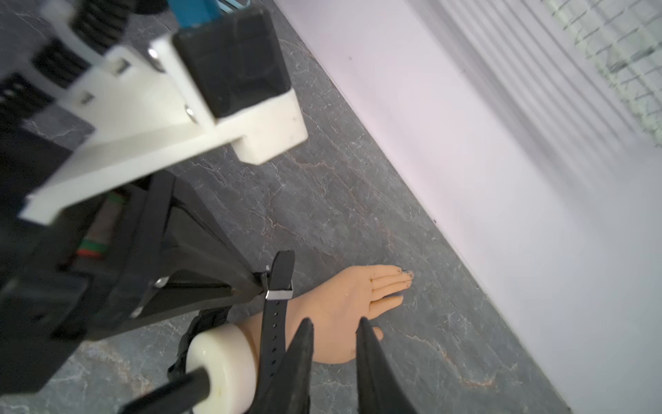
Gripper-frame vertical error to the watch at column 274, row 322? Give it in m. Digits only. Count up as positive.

-0.039

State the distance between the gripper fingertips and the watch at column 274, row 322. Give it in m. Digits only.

0.064

